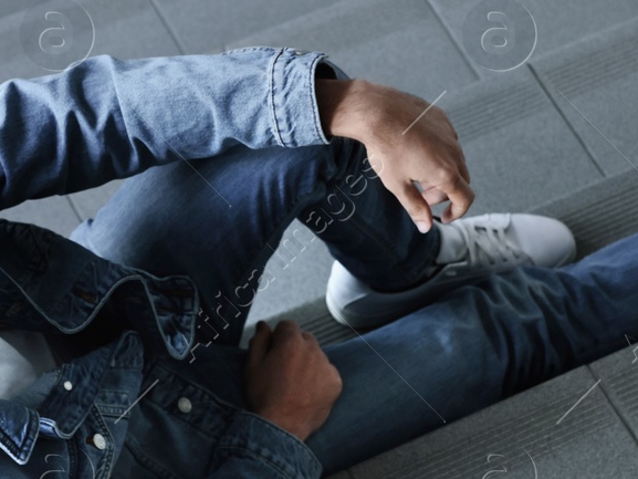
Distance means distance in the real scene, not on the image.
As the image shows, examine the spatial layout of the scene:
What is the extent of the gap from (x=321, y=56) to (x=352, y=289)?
0.44 meters

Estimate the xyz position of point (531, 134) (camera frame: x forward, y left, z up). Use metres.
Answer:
(2.28, -0.32, 0.16)

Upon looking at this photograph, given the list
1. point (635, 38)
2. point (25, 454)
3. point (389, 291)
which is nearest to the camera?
point (25, 454)

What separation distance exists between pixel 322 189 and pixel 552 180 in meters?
0.62

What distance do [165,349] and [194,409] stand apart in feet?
0.24

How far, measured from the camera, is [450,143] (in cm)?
159

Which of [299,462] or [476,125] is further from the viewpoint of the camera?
[476,125]

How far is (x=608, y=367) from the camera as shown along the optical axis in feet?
5.76

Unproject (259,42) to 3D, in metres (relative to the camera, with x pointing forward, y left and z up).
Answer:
(2.55, 0.10, 0.33)

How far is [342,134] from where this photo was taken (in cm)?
163

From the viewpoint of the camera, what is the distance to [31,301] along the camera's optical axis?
158cm

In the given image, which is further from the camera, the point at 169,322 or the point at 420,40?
the point at 420,40

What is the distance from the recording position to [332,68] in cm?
166

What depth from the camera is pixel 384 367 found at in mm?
1776

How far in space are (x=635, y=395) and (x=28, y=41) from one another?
1.34 metres

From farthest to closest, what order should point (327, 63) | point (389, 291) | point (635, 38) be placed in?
point (635, 38) → point (389, 291) → point (327, 63)

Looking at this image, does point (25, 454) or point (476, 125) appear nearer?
point (25, 454)

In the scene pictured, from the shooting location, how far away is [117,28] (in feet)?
8.65

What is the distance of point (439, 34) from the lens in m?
2.50

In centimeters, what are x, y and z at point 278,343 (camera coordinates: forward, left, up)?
(171, 5, -12)

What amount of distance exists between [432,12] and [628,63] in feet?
1.19

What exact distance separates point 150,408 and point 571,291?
0.59 meters

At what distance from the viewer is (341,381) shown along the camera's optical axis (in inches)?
68.2
